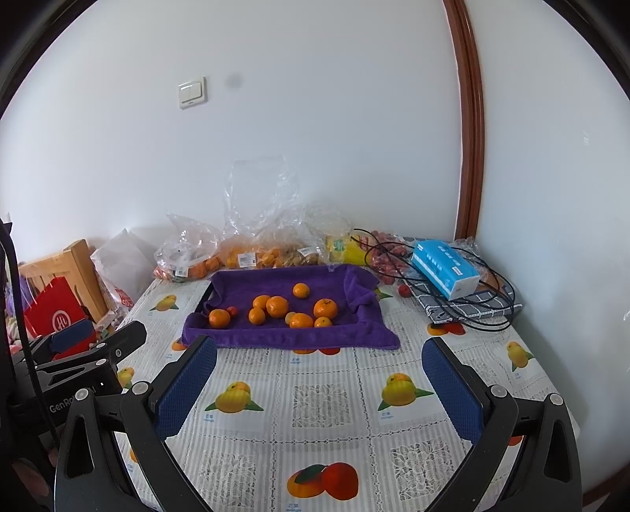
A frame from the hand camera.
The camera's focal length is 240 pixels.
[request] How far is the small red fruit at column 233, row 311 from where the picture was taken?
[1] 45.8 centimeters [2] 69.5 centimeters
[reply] [1] 45.8 centimeters
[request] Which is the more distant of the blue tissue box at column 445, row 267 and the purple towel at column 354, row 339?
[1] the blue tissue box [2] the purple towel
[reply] [1] the blue tissue box
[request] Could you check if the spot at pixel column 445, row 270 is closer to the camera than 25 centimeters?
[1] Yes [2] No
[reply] [2] No
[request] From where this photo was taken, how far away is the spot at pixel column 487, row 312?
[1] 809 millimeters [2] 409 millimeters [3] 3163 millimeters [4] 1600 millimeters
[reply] [2] 409 millimeters
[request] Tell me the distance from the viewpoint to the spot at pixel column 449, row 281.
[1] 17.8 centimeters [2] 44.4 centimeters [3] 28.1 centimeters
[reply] [2] 44.4 centimeters
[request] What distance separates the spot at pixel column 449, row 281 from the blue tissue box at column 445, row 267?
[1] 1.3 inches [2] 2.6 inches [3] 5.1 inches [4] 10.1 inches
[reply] [1] 1.3 inches
